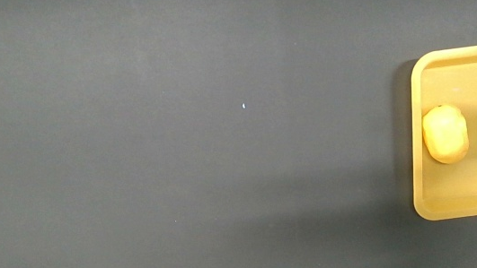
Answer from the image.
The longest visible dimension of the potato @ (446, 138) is 0.090m.
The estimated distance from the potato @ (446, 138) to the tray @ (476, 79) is 0.120m.
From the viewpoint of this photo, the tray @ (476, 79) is 0.537m away.
